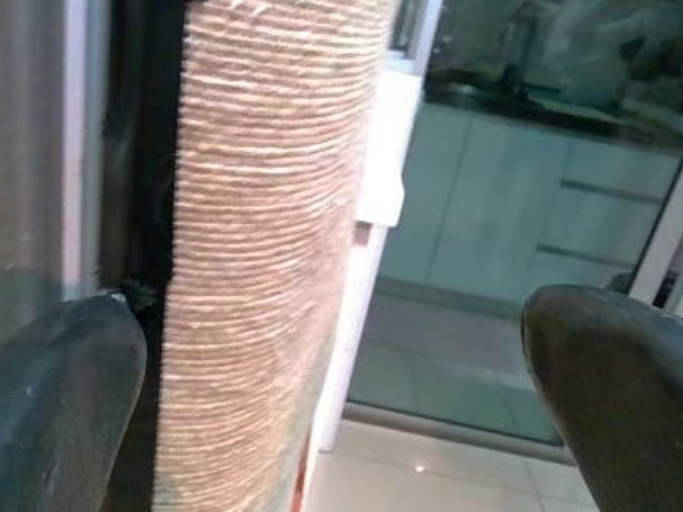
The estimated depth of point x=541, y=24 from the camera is 109 centimeters.
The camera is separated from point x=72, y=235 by 10 centimeters.
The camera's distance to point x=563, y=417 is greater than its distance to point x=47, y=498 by 3 centimeters.
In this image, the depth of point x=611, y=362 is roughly 8 centimeters.
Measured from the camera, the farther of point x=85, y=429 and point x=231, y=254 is point x=231, y=254.
